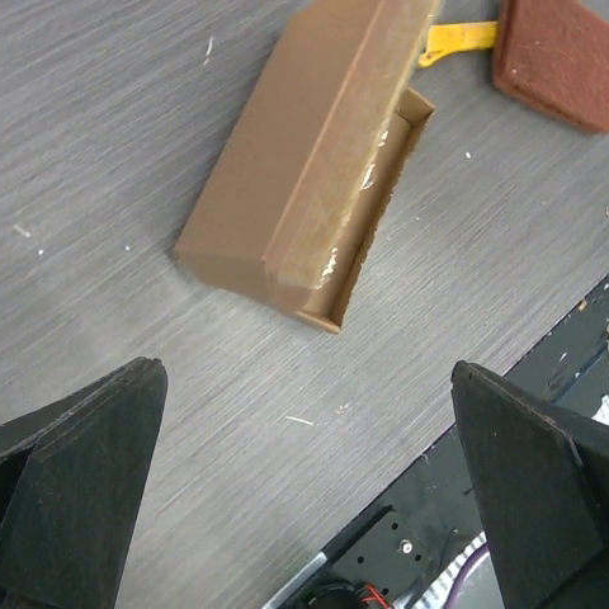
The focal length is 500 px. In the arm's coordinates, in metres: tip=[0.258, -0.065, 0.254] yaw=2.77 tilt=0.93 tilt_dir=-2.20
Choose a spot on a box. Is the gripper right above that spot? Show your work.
Box: pixel (296, 196)
Spot straight below the gripper: (208, 333)
Error right in the image ~ 0.025 m
Error up in the image ~ 0.074 m
Image right, in the arm's axes = (cos(yaw), sin(yaw)) = (cos(2.77), sin(2.77)) = (-0.932, 0.363)
Image up, in the arm's axes = (-sin(yaw), cos(yaw)) = (-0.363, -0.932)
Move = error right * image right + error up * image up = 0.025 * (-0.932, 0.363) + 0.074 * (-0.363, -0.932) = (-0.050, -0.060) m
Goal = tip + move = (0.258, -0.065) + (-0.050, -0.060) = (0.208, -0.125) m
Length of the move = sqrt((-0.050)**2 + (-0.060)**2) = 0.078 m
Lined up (within 0.02 m)? 0.078 >= 0.02, so no
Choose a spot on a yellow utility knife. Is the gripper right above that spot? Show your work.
Yellow utility knife: pixel (448, 38)
Spot straight below the gripper: (208, 333)
Error right in the image ~ 0.200 m
Error up in the image ~ 0.253 m
Image right, in the arm's axes = (cos(yaw), sin(yaw)) = (cos(2.77), sin(2.77)) = (-0.932, 0.363)
Image up, in the arm's axes = (-sin(yaw), cos(yaw)) = (-0.363, -0.932)
Move = error right * image right + error up * image up = 0.200 * (-0.932, 0.363) + 0.253 * (-0.363, -0.932) = (-0.278, -0.163) m
Goal = tip + move = (0.258, -0.065) + (-0.278, -0.163) = (-0.020, -0.228) m
Length of the move = sqrt((-0.278)**2 + (-0.163)**2) = 0.322 m
Lined up (within 0.02 m)? 0.322 >= 0.02, so no
